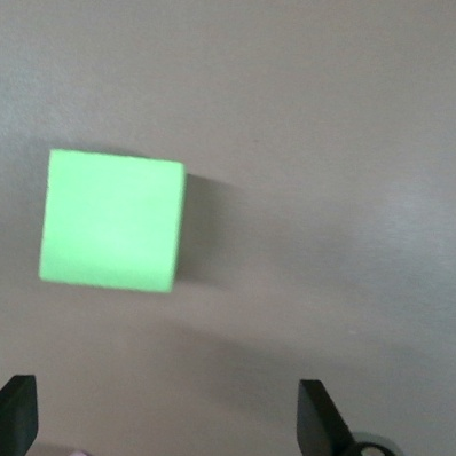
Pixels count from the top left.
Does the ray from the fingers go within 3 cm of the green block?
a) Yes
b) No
b

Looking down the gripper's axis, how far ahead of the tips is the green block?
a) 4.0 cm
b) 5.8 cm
a

